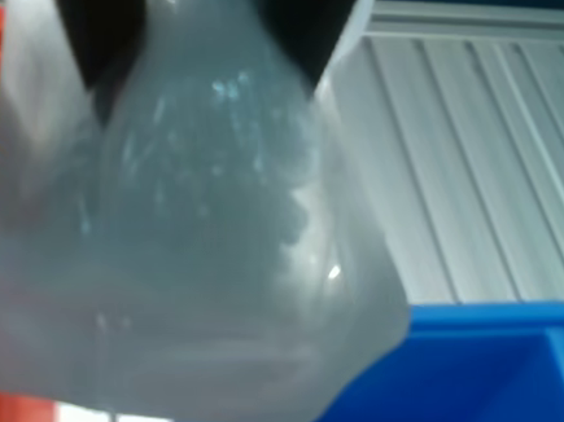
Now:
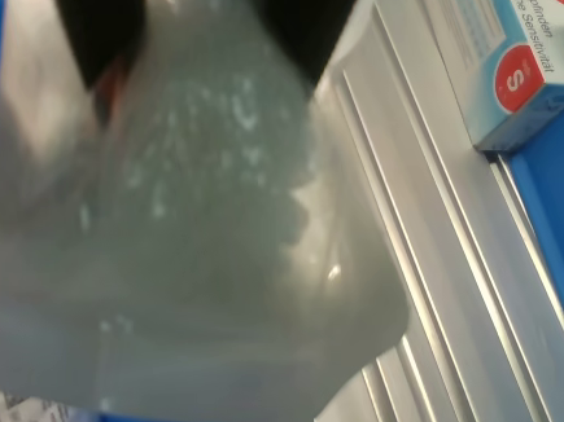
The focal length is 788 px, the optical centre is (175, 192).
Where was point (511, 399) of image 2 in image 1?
out of view
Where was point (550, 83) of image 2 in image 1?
out of view
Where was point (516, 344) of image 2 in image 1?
out of view
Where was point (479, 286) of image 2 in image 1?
out of view
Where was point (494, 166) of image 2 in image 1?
out of view
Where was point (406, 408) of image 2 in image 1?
out of view
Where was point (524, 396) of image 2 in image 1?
out of view
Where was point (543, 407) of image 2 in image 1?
out of view
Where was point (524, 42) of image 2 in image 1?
out of view
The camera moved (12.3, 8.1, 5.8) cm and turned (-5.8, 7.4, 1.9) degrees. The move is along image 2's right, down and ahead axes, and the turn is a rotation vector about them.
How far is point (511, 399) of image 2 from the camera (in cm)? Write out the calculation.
In image 1: out of view, so can't triangulate
Depth ≈ 36.6 cm
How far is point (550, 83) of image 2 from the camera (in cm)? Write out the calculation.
In image 1: out of view, so can't triangulate
Depth ≈ 39.0 cm
